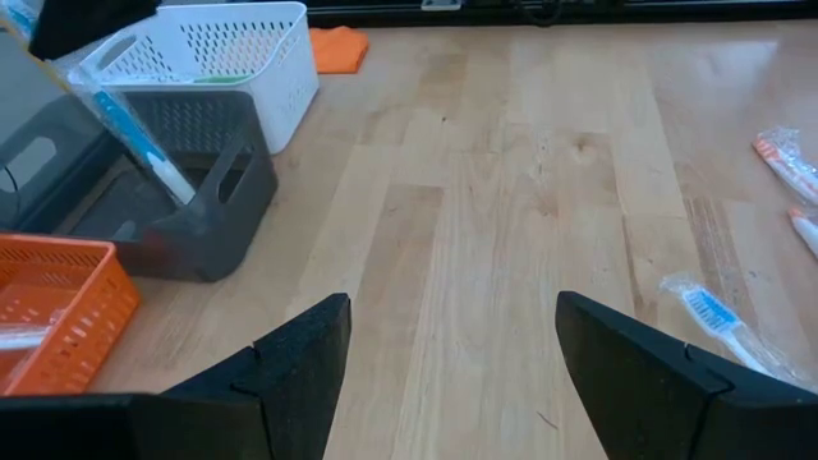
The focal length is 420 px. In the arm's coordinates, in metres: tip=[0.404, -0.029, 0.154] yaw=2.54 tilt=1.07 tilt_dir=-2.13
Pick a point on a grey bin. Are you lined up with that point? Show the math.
Grey bin: pixel (92, 197)
Spot straight below the gripper: (453, 454)
Offset right in the image ≈ -0.331 m
Offset up in the image ≈ 0.226 m
Image right, in the arm's axes = (cos(yaw), sin(yaw)) = (cos(2.54), sin(2.54)) = (-0.824, 0.566)
Image up, in the arm's axes = (-sin(yaw), cos(yaw)) = (-0.566, -0.824)
Move = offset right · image right + offset up · image up = -0.331 · (-0.824, 0.566) + 0.226 · (-0.566, -0.824) = (0.145, -0.374) m
Goal = tip + move = (0.404, -0.029) + (0.145, -0.374) = (0.549, -0.403) m
Length of the move = √(0.145² + (-0.374)²) = 0.401 m
Lined up (within 0.02 m)? 0.401 ≥ 0.02, so no
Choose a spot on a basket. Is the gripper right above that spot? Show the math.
Basket: pixel (64, 275)
Spot straight below the gripper: (453, 454)
Offset right in the image ≈ -0.283 m
Offset up in the image ≈ 0.120 m
Image right, in the arm's axes = (cos(yaw), sin(yaw)) = (cos(2.54), sin(2.54)) = (-0.824, 0.566)
Image up, in the arm's axes = (-sin(yaw), cos(yaw)) = (-0.566, -0.824)
Move = offset right · image right + offset up · image up = -0.283 · (-0.824, 0.566) + 0.120 · (-0.566, -0.824) = (0.165, -0.259) m
Goal = tip + move = (0.404, -0.029) + (0.165, -0.259) = (0.569, -0.288) m
Length of the move = √(0.165² + (-0.259)²) = 0.307 m
Lined up (within 0.02 m)? 0.307 ≥ 0.02, so no
